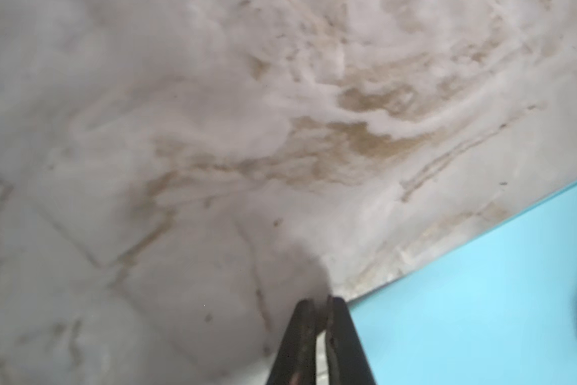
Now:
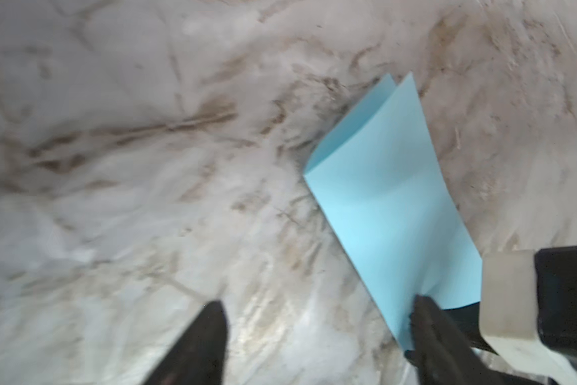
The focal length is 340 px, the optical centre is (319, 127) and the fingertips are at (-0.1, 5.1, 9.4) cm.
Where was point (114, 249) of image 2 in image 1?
out of view
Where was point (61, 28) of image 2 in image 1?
[97, 288]
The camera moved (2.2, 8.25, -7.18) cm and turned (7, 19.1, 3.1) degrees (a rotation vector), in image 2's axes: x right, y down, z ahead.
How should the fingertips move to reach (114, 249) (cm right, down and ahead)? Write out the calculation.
In image 1: out of view, so can't triangulate
Depth: about 13.4 cm
Right of the camera: about -8.1 cm
Down from the camera: about 4.5 cm
From the fingertips = (right, down, depth) - fingertips = (-8.1, 4.5, 13.4) - (-0.1, 5.1, 9.4) = (-8.0, -0.6, 4.0) cm
Between the fingers? no
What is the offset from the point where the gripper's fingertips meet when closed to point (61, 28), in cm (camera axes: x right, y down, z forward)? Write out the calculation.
In image 1: (97, 288)
Lens distortion: small
Corrected for the turn = (97, 288) rotated by (-7, -19.1, -3.1) degrees = (-140, 441)
Shift in y = 441 - 28 = 413 px
Pixels from centre = 441 - 127 = 314 px
Depth = (focal length * move down - pixels from centre * move ahead) / shift = (340 * 8.25 - 314 * (-7.18)) / 413 = (2805 - (-2254.52)) / 413 = 5059.52 / 413 = 12.3 cm
Right of the camera: about -9.4 cm
Down from the camera: about -3.3 cm
From the fingertips = (right, down, depth) - fingertips = (-9.4, -3.3, 12.3) - (-0.1, 5.1, 9.4) = (-9.3, -8.4, 2.9) cm
Between the fingers? no
